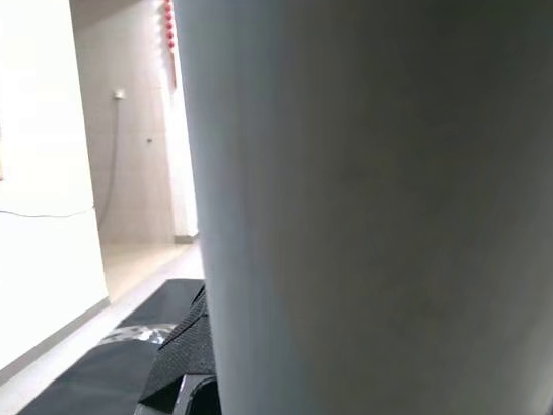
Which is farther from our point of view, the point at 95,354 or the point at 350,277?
the point at 95,354

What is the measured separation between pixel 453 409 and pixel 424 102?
4.1cm

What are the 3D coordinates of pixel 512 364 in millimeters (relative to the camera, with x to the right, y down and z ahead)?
(31, 21, 52)

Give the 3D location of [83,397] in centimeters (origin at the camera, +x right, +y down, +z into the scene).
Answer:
(-22.7, 22.4, 49.3)

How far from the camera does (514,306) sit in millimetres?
48

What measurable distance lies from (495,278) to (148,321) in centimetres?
68.8

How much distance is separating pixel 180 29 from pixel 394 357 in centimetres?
4.7

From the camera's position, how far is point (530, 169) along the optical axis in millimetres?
42

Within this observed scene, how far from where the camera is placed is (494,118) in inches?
1.61

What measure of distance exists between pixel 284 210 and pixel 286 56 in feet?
0.055

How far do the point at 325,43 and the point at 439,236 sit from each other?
2.4cm

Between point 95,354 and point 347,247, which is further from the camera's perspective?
point 95,354

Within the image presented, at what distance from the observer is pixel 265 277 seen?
0.052 metres

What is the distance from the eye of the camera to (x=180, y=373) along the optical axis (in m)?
0.068

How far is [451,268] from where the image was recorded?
47 mm

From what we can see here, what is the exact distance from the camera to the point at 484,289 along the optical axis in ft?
0.155

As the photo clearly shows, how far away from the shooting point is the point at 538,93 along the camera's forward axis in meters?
0.040

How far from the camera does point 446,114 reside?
1.61 inches

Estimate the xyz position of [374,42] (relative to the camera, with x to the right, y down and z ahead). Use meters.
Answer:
(0.010, -0.016, 0.040)
